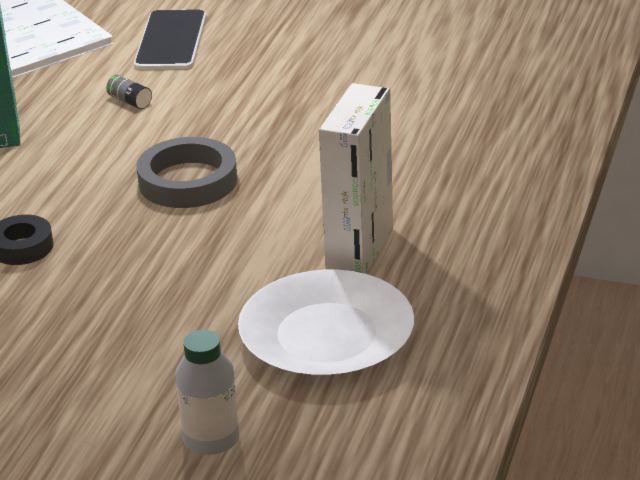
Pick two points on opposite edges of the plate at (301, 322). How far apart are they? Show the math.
Real size ≈ 16.0 cm
Endpoints: (238, 322), (413, 322)
Apparent size = 413 − 238 = 175 px
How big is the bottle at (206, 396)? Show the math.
Real size ≈ 11.0 cm
Endpoints: (200, 330), (212, 454)
Apparent size = √((212 − 200)² + (454 − 330)²) = 125 px
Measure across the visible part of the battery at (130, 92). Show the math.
Real size ≈ 5.5 cm
Endpoints: (108, 82), (150, 101)
Apparent size = √((150 − 108)² + (101 − 82)²) = 46 px
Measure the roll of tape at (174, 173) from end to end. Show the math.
Real size ≈ 10.2 cm
Endpoints: (138, 177), (236, 167)
Apparent size = √((236 − 138)² + (177 − 167)²) = 99 px
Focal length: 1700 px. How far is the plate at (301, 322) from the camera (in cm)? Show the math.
Depth = focal length × real size ÷ apparent size = 1700 × 16.0 ÷ 175 = 155.4 cm
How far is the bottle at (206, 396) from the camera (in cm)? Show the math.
Depth = focal length × real size ÷ apparent size = 1700 × 11.0 ÷ 125 = 149.6 cm
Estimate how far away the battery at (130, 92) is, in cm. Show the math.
Depth = focal length × real size ÷ apparent size = 1700 × 5.5 ÷ 46 = 203.3 cm
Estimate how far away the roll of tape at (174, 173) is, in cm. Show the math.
Depth = focal length × real size ÷ apparent size = 1700 × 10.2 ÷ 99 = 175.2 cm
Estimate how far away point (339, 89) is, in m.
1.96
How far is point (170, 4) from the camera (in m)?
2.17
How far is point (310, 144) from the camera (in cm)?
186.0
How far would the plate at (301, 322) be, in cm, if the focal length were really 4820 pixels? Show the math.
Depth = focal length × real size ÷ apparent size = 4820 × 16.0 ÷ 175 = 440.7 cm
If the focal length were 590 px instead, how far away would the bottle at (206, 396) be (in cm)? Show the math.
Depth = focal length × real size ÷ apparent size = 590 × 11.0 ÷ 125 = 51.9 cm
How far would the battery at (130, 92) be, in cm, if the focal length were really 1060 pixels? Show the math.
Depth = focal length × real size ÷ apparent size = 1060 × 5.5 ÷ 46 = 126.7 cm
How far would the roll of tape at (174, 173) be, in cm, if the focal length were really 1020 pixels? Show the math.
Depth = focal length × real size ÷ apparent size = 1020 × 10.2 ÷ 99 = 105.1 cm
